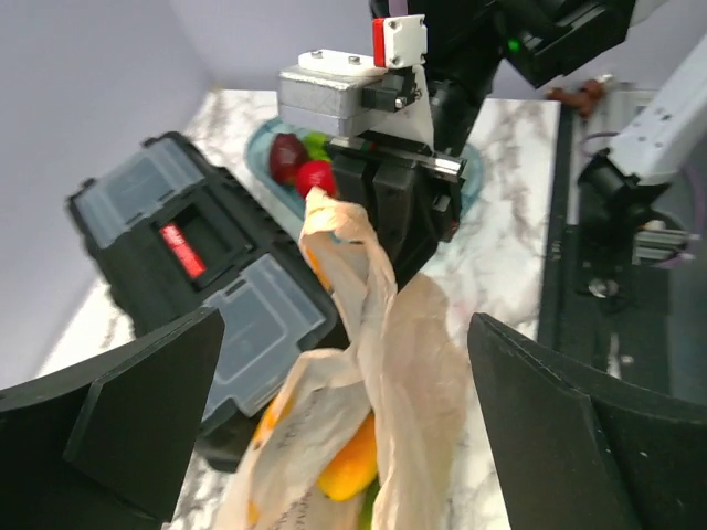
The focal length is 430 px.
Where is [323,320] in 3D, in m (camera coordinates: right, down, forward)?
(-0.031, 0.046, 0.399)

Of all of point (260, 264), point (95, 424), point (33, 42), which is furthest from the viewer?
point (33, 42)

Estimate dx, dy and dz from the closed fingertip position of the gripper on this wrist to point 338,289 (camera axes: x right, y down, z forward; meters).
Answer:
(-0.004, -0.007, 0.113)

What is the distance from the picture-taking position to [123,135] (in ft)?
2.527

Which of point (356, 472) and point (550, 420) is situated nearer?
point (550, 420)

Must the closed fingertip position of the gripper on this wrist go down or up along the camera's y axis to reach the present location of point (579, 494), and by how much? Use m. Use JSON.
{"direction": "down", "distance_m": 0.020}

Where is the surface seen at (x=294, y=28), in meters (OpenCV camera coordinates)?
(-0.116, -0.452, 0.801)

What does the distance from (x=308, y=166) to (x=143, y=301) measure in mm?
343

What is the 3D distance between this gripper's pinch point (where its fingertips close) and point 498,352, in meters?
0.055

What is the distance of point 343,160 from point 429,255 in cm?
10.6

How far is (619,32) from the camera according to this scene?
0.831 feet

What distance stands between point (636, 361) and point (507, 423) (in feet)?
1.696

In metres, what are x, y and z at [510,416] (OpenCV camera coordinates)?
(0.038, 0.036, 0.107)

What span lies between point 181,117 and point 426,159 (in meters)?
0.823

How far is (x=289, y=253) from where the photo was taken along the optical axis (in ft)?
1.480

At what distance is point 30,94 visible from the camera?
61.4 centimetres

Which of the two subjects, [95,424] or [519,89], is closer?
[95,424]

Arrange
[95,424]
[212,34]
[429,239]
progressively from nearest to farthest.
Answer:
[95,424] < [429,239] < [212,34]

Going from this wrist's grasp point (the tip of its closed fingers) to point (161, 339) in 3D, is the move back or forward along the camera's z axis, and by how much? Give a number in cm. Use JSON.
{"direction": "back", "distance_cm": 3.8}

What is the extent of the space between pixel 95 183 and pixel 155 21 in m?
0.431

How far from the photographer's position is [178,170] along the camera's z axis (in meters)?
0.533

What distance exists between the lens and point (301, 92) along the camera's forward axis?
0.621 feet

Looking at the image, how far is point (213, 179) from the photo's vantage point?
0.517 m

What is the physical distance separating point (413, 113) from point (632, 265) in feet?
1.634

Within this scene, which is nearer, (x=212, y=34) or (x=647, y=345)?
(x=647, y=345)

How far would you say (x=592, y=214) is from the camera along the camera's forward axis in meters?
0.557

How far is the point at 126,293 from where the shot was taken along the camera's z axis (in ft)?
1.498
